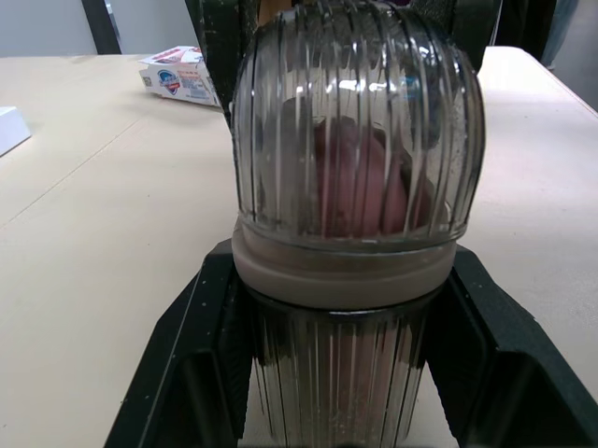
<question>Checking: how far is the spot at (250, 273) from my camera right now in m? Use a full sentence.</question>
<answer>The depth of the spot at (250, 273) is 0.064 metres.</answer>
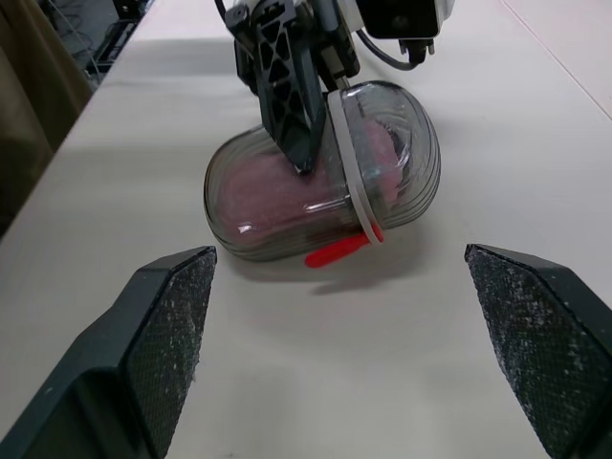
<question>Checking: how far is the pink soap near (288, 183) from my camera right now in m? Use a full sentence.</question>
<answer>The depth of the pink soap near (288, 183) is 0.165 metres.</answer>
